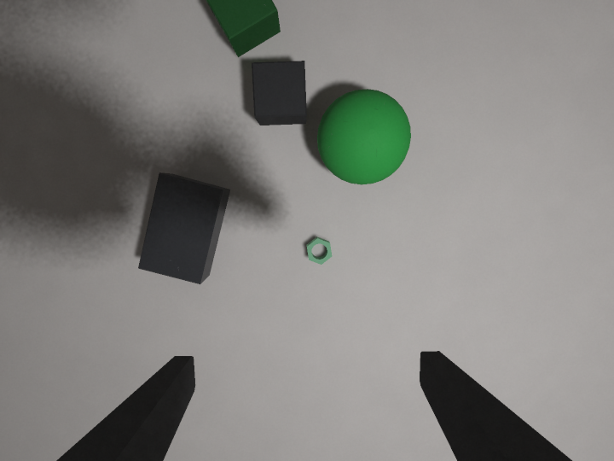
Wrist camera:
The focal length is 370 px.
Question: Which has the lower depth value, the ball at column 363, row 137 or the nut at column 322, row 258?
Answer: the ball

Question: What's the camera's distance to pixel column 512, row 16?
Answer: Roughly 28.8 centimeters from the viewpoint.

Question: What's the distance from my viewpoint to the block at column 183, row 228?
Answer: I'd estimate 27.4 centimeters.

